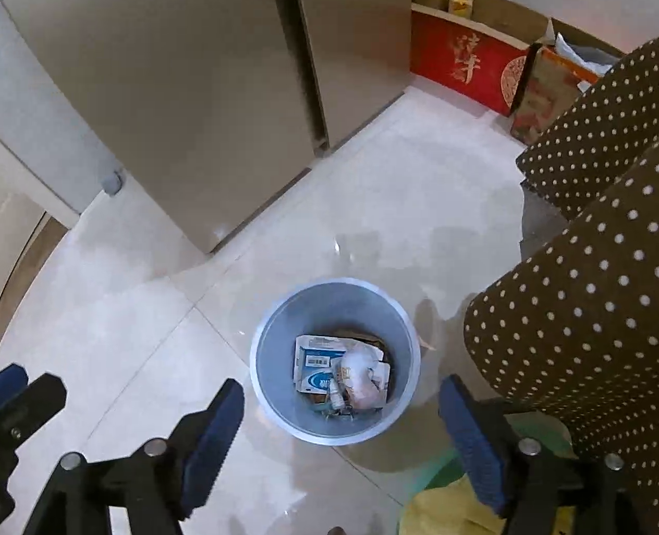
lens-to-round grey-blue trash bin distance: 20.3 inches
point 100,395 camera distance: 28.0 inches
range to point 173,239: 35.0 inches
